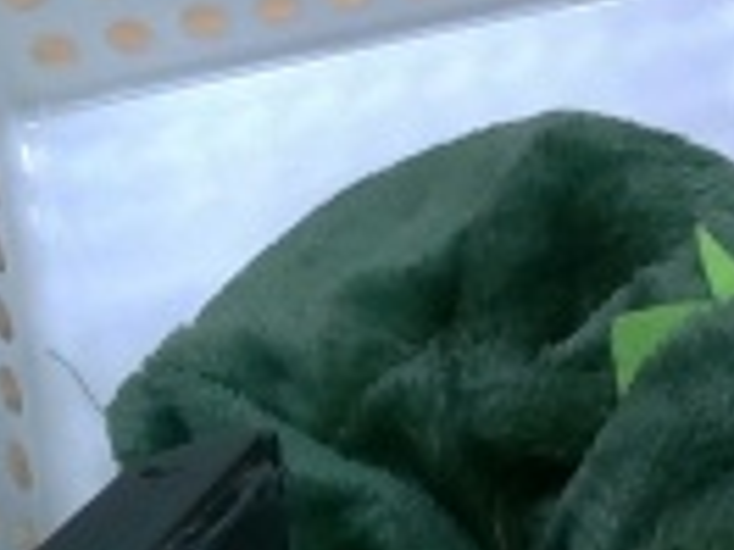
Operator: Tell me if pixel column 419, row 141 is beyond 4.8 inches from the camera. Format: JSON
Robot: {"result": true}
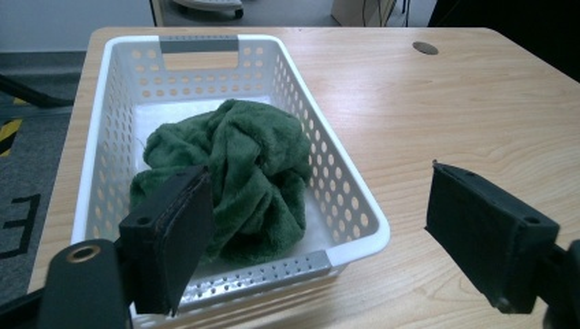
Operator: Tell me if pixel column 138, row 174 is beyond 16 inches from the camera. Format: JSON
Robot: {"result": false}
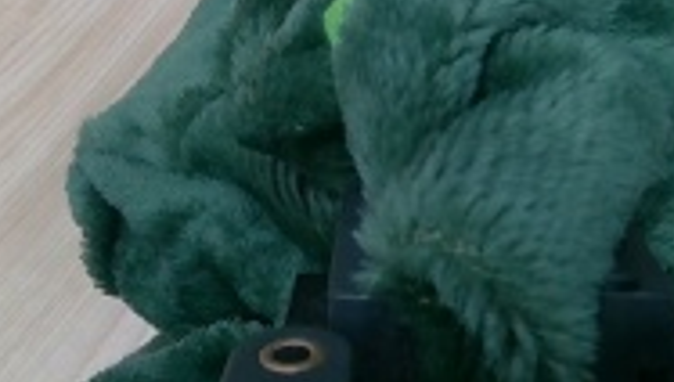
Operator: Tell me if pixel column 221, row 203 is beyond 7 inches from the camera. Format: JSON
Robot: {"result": false}
